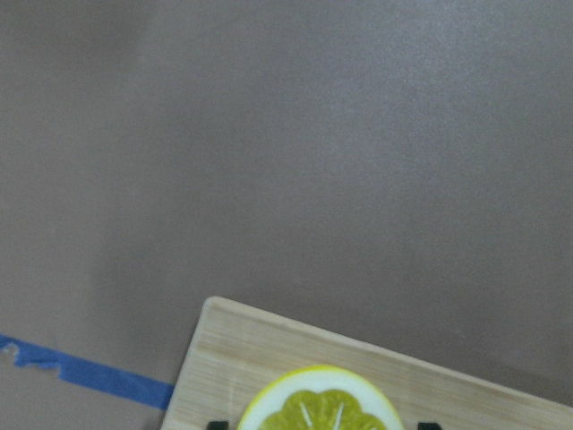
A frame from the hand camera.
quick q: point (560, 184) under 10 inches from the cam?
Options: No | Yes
Yes
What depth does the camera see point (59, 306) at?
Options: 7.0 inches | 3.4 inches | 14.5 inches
7.0 inches
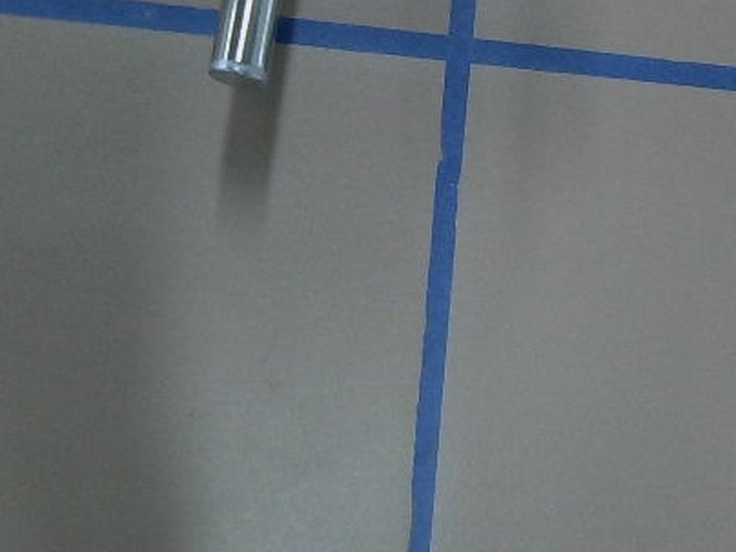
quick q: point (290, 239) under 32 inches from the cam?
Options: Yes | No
Yes
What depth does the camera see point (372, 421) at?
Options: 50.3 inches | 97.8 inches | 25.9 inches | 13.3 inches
13.3 inches
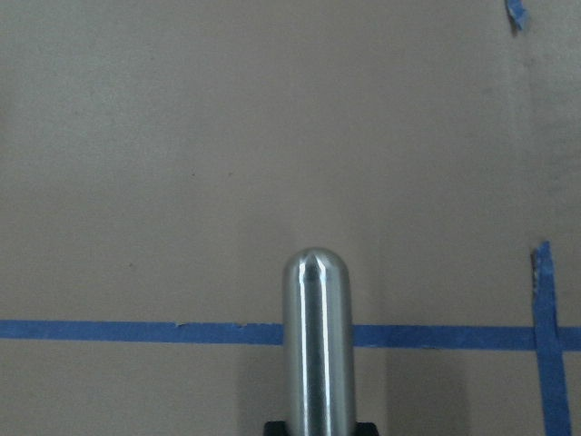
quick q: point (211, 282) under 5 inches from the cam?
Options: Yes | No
No
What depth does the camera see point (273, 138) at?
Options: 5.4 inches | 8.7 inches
8.7 inches
